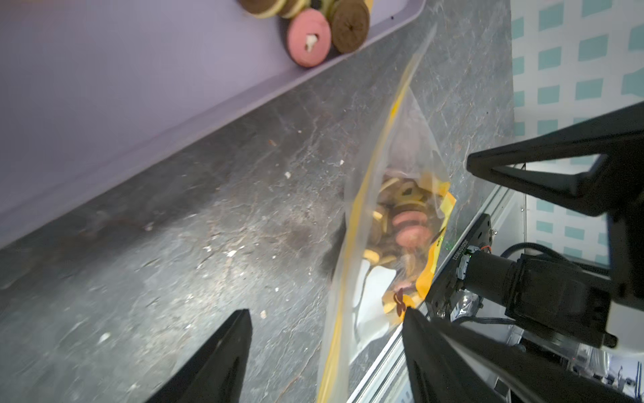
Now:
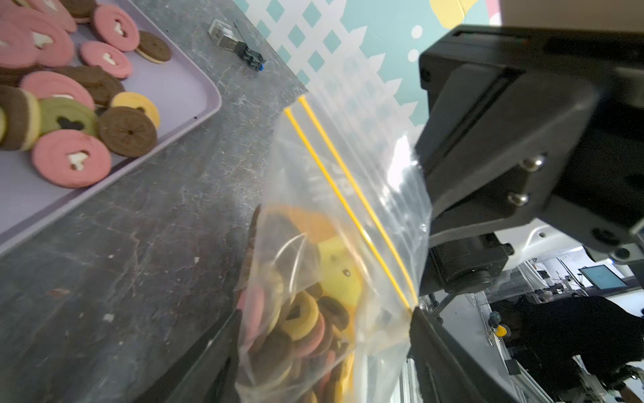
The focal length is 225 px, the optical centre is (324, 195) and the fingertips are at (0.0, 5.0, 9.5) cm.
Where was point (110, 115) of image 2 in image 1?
[346, 5]
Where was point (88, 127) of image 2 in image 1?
[324, 9]
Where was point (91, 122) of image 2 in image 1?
[328, 5]
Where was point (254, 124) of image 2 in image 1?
[435, 44]
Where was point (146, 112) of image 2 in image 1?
[368, 10]
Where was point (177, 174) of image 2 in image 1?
[356, 78]
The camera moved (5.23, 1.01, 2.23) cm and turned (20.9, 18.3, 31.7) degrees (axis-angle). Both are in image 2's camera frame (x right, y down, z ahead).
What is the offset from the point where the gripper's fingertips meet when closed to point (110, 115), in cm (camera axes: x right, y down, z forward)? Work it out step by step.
In image 1: (346, 5)
Lens distortion: small
Without the rotation = (346, 5) rotated by (-20.9, -18.3, -31.7) degrees = (207, 137)
Shift in x = 207 − 110 = 97 px
Pixels from centre = 207 − 324 = -117 px
Depth = (focal length × move right − pixels from centre × move ahead) ÷ shift = (225 × 5.23 − (-117) × 2.23) ÷ 97 = (1176.75 − (-260.91)) ÷ 97 = 1437.66 ÷ 97 = 14.8 cm
Right of the camera ≈ -14.1 cm
Down from the camera ≈ -4.9 cm
Offset = (right, down, depth) − fingertips = (-14.1, -4.9, 14.8) − (0.0, 5.0, 9.5) = (-14.1, -9.9, 5.3) cm
Between the fingers? no
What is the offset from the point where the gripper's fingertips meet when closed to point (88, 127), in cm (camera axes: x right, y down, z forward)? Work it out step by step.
In image 1: (324, 9)
Lens distortion: small
Without the rotation = (324, 9) rotated by (-20.9, -18.3, -31.7) degrees = (189, 146)
Shift in x = 189 − 88 = 101 px
Pixels from centre = 189 − 324 = -135 px
Depth = (focal length × move right − pixels from centre × move ahead) ÷ shift = (225 × 5.23 − (-135) × 2.23) ÷ 101 = (1176.75 − (-301.05)) ÷ 101 = 1477.8 ÷ 101 = 14.6 cm
Right of the camera ≈ -15.4 cm
Down from the camera ≈ -4.2 cm
Offset = (right, down, depth) − fingertips = (-15.4, -4.2, 14.6) − (0.0, 5.0, 9.5) = (-15.4, -9.2, 5.1) cm
Between the fingers? no
